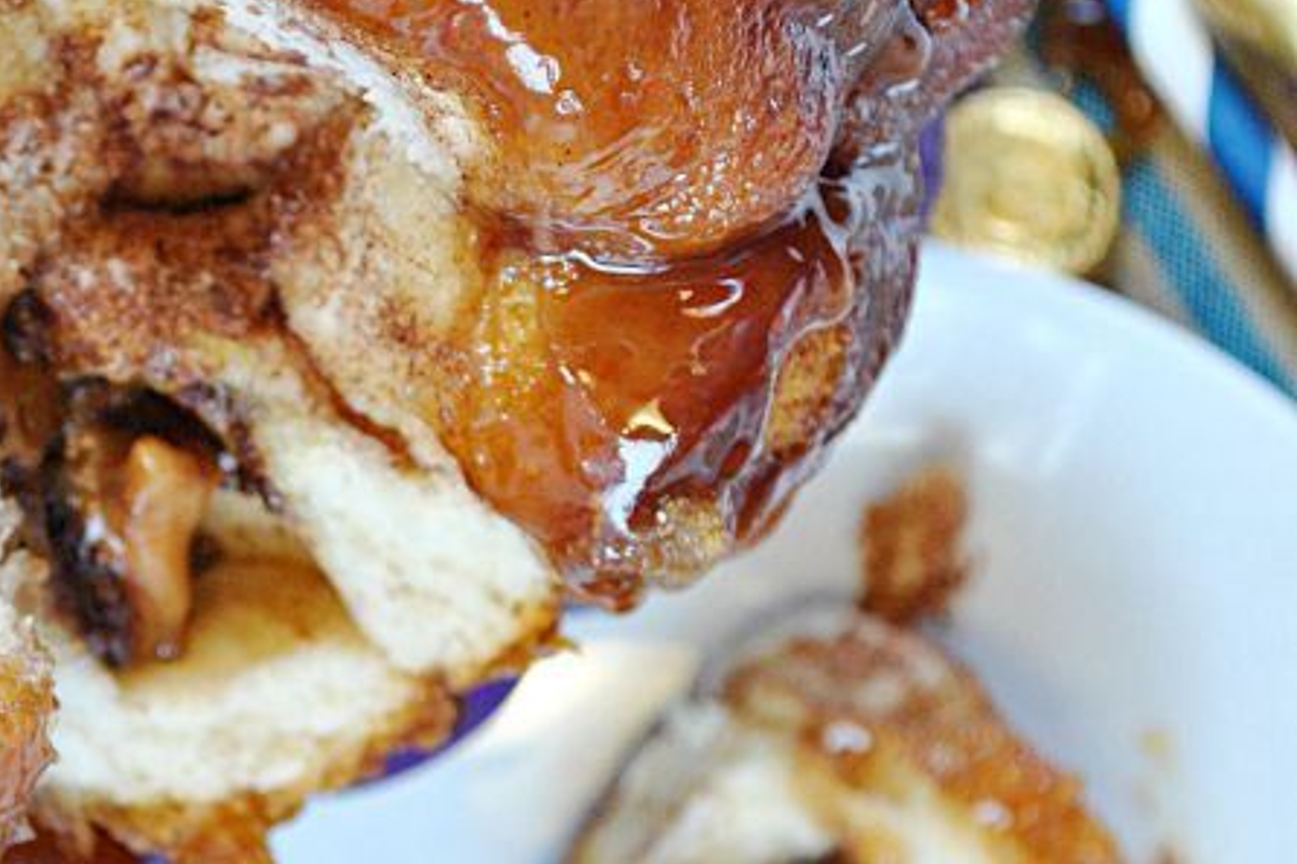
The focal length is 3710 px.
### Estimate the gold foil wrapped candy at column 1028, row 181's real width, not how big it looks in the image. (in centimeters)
Around 2.1 cm

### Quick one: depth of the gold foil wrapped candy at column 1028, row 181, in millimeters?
Around 369 mm

